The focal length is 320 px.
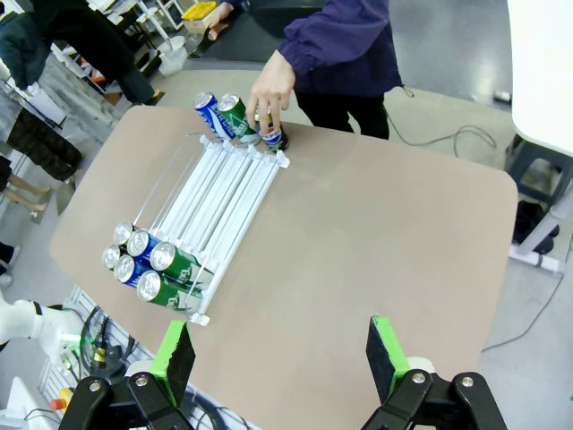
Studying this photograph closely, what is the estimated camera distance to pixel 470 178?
1.774 ft

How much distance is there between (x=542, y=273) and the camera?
1.160 m

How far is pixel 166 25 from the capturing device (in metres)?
2.951

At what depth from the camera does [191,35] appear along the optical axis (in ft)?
9.304

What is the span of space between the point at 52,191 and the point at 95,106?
4.311 feet

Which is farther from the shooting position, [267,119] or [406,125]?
[406,125]

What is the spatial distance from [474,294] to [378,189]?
0.850ft

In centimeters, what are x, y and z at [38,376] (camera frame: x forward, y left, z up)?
(175.2, 188.6, -116.8)

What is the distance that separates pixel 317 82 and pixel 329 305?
59.8 centimetres

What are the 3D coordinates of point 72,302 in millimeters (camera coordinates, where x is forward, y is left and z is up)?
(938, 747, -276)

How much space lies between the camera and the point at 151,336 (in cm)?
62.5

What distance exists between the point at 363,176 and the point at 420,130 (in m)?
1.236

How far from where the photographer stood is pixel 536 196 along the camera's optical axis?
119.9cm

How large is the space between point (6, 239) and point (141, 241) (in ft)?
12.184

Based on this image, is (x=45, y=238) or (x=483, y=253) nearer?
(x=483, y=253)

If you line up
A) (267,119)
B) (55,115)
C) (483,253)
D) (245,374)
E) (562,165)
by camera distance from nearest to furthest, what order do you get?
(483,253) < (245,374) < (267,119) < (562,165) < (55,115)

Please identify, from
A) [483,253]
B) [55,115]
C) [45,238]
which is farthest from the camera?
[55,115]

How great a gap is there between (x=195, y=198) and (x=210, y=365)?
1.203 ft

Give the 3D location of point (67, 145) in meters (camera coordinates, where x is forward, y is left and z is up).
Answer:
(2.275, 1.862, 0.654)

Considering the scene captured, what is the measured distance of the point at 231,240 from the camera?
0.646 meters

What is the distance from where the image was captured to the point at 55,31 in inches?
58.74

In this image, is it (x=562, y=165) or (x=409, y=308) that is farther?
(x=562, y=165)

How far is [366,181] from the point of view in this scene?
0.608m
